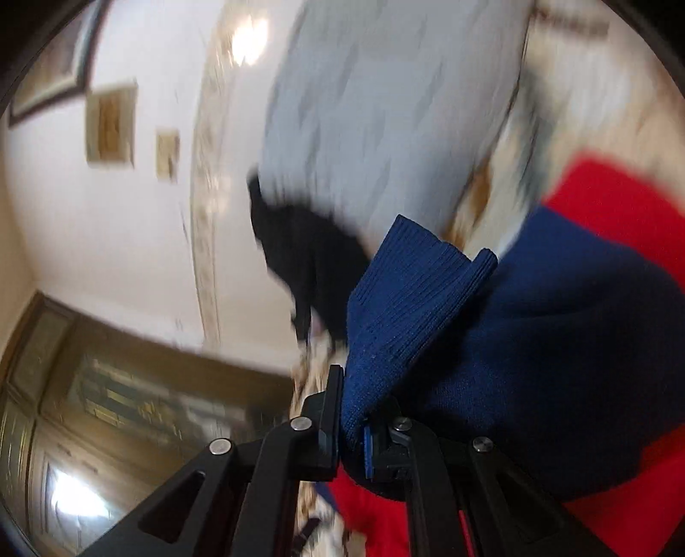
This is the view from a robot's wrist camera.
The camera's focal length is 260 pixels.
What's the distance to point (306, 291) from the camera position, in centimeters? 58.6
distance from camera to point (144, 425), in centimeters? 91.0
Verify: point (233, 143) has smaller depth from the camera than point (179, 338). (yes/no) Yes.
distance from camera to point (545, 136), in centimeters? 15.7
